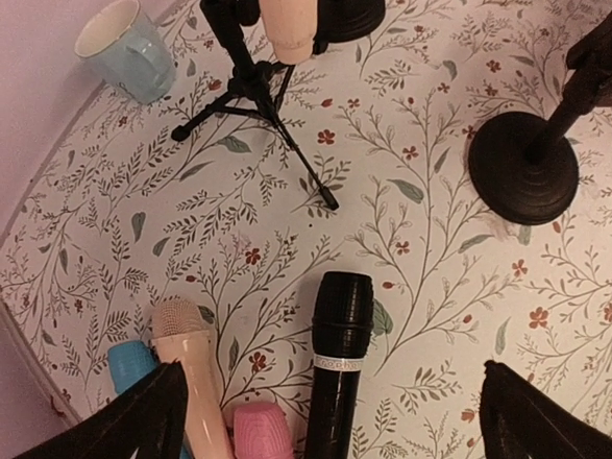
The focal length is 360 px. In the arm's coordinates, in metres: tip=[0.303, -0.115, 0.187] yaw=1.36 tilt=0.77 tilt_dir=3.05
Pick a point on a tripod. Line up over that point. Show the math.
Tripod: pixel (251, 94)
Where the gripper would land: (357, 350)
Error right in the image ≈ -0.079 m
Error up in the image ≈ 0.193 m
Image right, in the arm's axes = (cos(yaw), sin(yaw)) = (cos(1.36), sin(1.36)) = (0.209, 0.978)
Image up, in the arm's axes = (-sin(yaw), cos(yaw)) = (-0.978, 0.209)
Move = error right × image right + error up × image up = -0.079 × (0.209, 0.978) + 0.193 × (-0.978, 0.209) = (-0.205, -0.037) m
Goal = tip + move = (0.303, -0.115) + (-0.205, -0.037) = (0.098, -0.152) m
Distance to move = √((-0.205)² + (-0.037)²) = 0.208 m
Lined up before moving (within 0.02 m)? 0.208 ≥ 0.02, so no
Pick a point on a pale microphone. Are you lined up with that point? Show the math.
Pale microphone: pixel (189, 354)
Where the gripper would land: (357, 350)
Error right in the image ≈ -0.128 m
Error up in the image ≈ -0.010 m
Image right, in the arm's axes = (cos(yaw), sin(yaw)) = (cos(1.36), sin(1.36)) = (0.209, 0.978)
Image up, in the arm's axes = (-sin(yaw), cos(yaw)) = (-0.978, 0.209)
Move = error right × image right + error up × image up = -0.128 × (0.209, 0.978) + (-0.010) × (-0.978, 0.209) = (-0.017, -0.127) m
Goal = tip + move = (0.303, -0.115) + (-0.017, -0.127) = (0.286, -0.242) m
Distance to move = √((-0.017)² + (-0.127)²) = 0.128 m
Lined up (within 0.02 m)? 0.128 ≥ 0.02, so no
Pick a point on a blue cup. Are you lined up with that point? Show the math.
Blue cup: pixel (124, 49)
Where the gripper would land: (357, 350)
Error right in the image ≈ -0.211 m
Error up in the image ≈ 0.253 m
Image right, in the arm's axes = (cos(yaw), sin(yaw)) = (cos(1.36), sin(1.36)) = (0.209, 0.978)
Image up, in the arm's axes = (-sin(yaw), cos(yaw)) = (-0.978, 0.209)
Move = error right × image right + error up × image up = -0.211 × (0.209, 0.978) + 0.253 × (-0.978, 0.209) = (-0.292, -0.153) m
Goal = tip + move = (0.303, -0.115) + (-0.292, -0.153) = (0.011, -0.268) m
Distance to move = √((-0.292)² + (-0.153)²) = 0.330 m
Lined up (within 0.02 m)? 0.330 ≥ 0.02, so no
